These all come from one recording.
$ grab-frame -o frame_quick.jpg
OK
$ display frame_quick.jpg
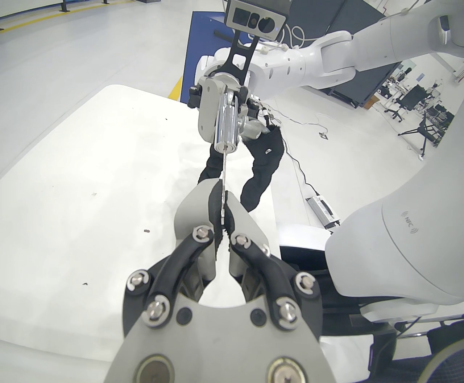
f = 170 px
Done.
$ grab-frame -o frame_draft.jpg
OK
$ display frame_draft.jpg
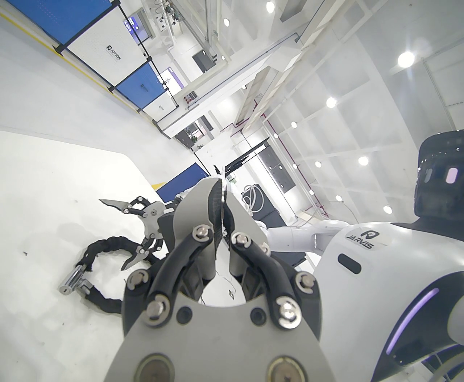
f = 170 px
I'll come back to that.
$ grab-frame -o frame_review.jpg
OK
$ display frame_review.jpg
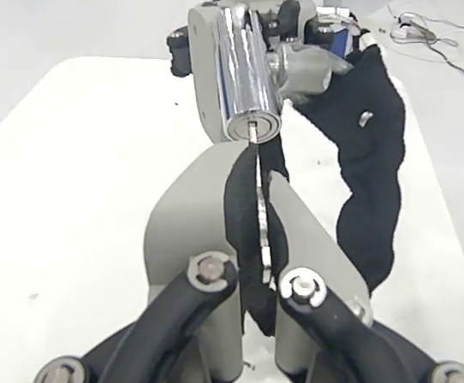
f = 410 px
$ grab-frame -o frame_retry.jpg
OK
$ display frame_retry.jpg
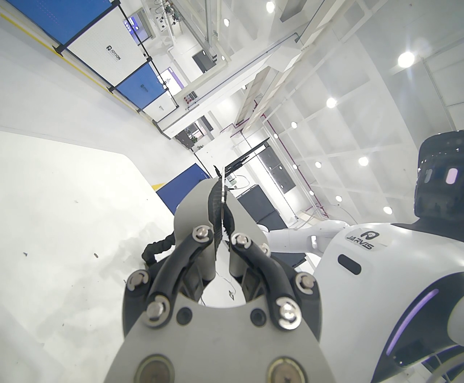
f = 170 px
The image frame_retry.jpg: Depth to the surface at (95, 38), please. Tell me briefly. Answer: About 2.460 m.
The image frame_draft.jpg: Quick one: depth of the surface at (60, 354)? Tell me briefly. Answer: 0.185 m or so.
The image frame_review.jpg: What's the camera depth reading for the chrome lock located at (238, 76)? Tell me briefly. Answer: 0.159 m, roughly.
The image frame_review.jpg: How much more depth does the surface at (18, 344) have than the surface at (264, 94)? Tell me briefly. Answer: Approximately 0.201 m.
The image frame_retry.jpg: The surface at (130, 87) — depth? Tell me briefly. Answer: That's 3.884 m.
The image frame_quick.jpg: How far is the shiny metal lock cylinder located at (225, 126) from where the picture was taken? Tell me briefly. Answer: It's roughly 0.151 m from the lens.
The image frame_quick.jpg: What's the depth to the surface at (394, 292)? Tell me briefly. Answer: 0.278 m from the camera.
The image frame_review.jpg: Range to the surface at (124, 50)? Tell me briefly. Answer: The camera is 2.091 m from the surface at (124, 50).
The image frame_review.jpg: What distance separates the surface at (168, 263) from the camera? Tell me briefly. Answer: Close to 0.103 m.
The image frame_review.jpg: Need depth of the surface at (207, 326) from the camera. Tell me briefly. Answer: Roughly 0.087 m.
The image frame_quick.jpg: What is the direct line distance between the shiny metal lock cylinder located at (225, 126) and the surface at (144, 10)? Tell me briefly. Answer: About 5.689 m, straight-line.
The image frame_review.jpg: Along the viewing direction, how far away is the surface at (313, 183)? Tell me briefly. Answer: The surface at (313, 183) sits about 0.486 m away.
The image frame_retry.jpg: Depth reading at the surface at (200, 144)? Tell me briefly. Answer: 7.035 m, roughly.
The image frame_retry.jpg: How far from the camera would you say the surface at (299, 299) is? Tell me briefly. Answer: Estimated at 0.068 m.
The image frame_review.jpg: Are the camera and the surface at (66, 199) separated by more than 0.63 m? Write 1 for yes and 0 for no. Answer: 0
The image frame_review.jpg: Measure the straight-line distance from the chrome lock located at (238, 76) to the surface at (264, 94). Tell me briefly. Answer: Roughly 0.013 m in a straight line.
